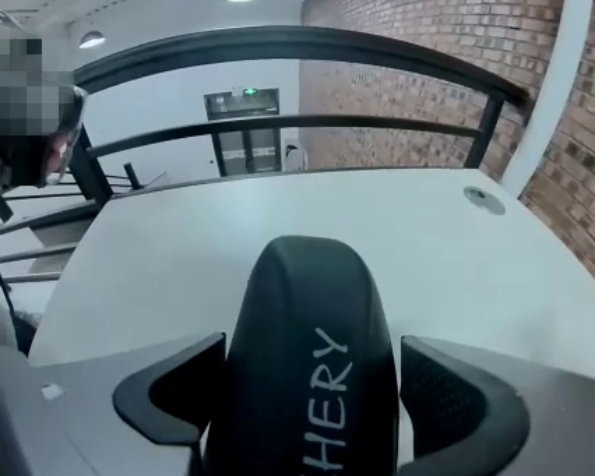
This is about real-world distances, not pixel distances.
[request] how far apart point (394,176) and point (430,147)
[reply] It comes to 118.9 centimeters.
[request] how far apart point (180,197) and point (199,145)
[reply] It comes to 369.3 centimeters.
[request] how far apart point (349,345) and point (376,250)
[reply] It comes to 12.5 centimeters.
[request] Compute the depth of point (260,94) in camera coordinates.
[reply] Its depth is about 416.3 centimeters.
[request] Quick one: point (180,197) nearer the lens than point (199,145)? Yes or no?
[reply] Yes
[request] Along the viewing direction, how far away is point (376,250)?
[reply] Roughly 19.1 centimeters from the viewpoint.
